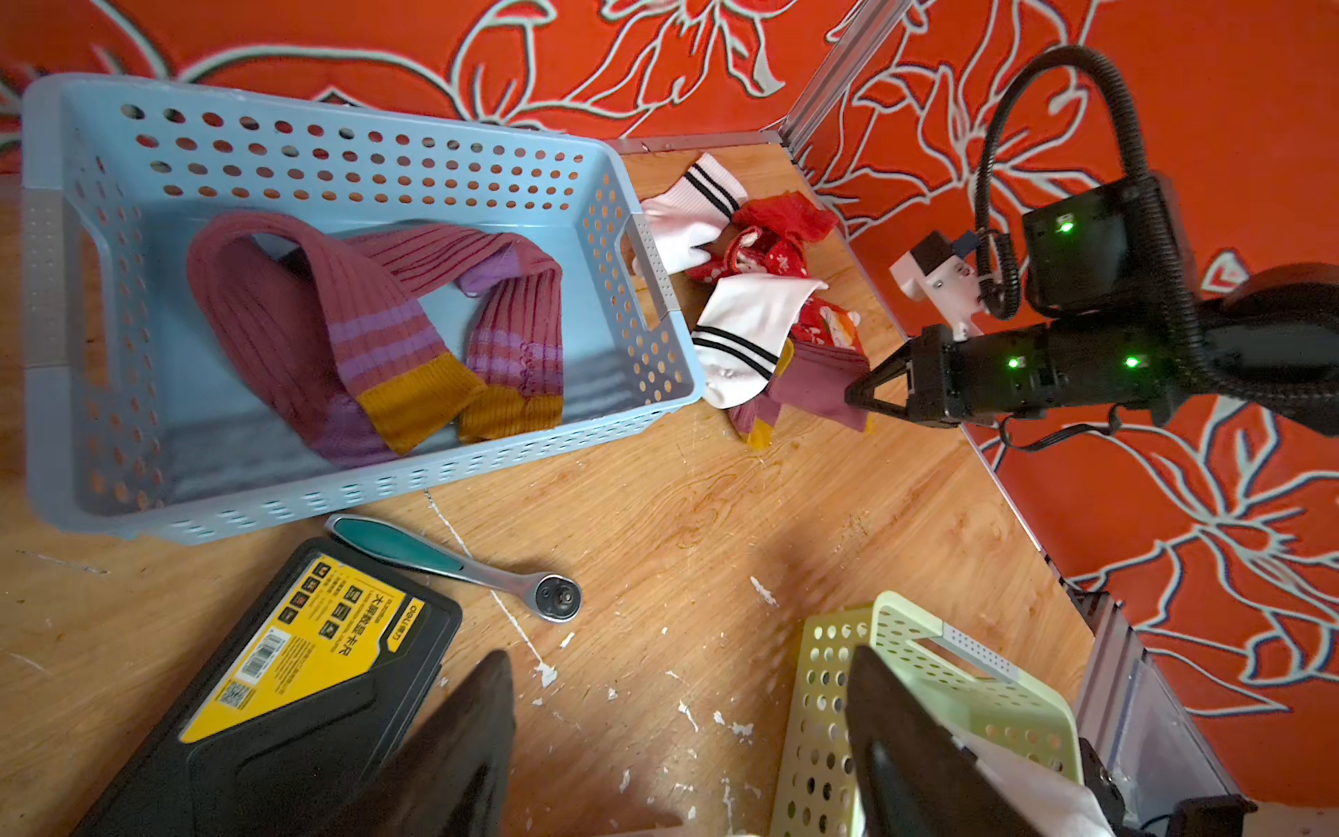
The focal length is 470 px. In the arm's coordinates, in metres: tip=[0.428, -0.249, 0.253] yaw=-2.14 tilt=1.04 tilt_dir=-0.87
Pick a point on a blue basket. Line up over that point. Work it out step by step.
Blue basket: at (160, 451)
Where the gripper would land: (505, 676)
Gap right in the image ≈ -0.182 m
Gap up in the image ≈ 0.092 m
Image right, in the arm's axes = (cos(yaw), sin(yaw)) = (cos(-2.14), sin(-2.14)) = (-0.539, -0.842)
Image up, in the arm's axes = (-sin(yaw), cos(yaw)) = (0.842, -0.539)
Move = gap right × image right + gap up × image up = -0.182 × (-0.539, -0.842) + 0.092 × (0.842, -0.539) = (0.176, 0.104) m
Target = tip + move = (0.428, -0.249) + (0.176, 0.104) = (0.604, -0.145) m
Distance to move = √(0.176² + 0.104²) = 0.204 m
Lined up to begin with (within 0.02 m)? 0.204 ≥ 0.02, so no
